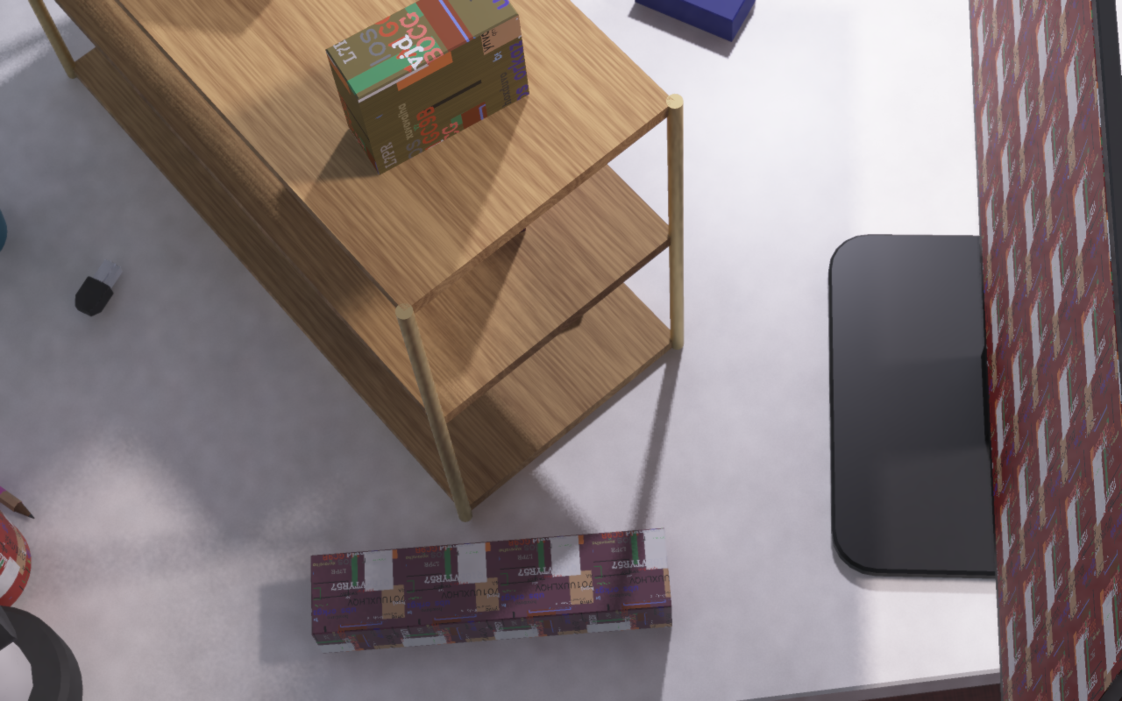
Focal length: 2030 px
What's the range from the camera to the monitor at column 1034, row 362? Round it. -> 97 centimeters
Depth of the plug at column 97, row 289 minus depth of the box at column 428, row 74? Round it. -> 35 centimeters
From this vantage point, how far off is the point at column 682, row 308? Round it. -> 120 centimeters
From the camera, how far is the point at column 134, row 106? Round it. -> 133 centimeters
